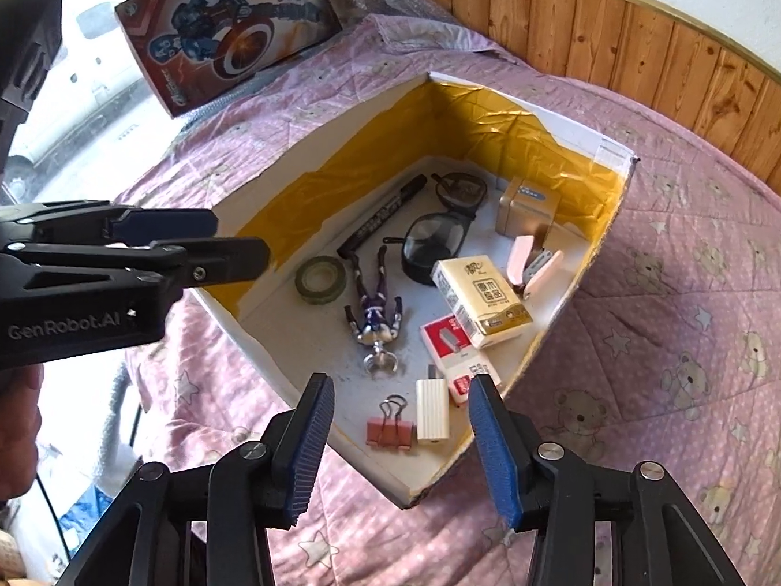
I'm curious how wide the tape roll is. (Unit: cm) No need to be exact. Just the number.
5
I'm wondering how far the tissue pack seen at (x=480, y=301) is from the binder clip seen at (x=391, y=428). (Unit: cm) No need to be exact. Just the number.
12
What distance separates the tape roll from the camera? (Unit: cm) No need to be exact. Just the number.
32
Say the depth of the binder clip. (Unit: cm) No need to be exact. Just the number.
25
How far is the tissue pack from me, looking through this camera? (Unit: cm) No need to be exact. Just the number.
26
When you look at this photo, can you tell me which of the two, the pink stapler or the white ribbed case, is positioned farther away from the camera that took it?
pink stapler
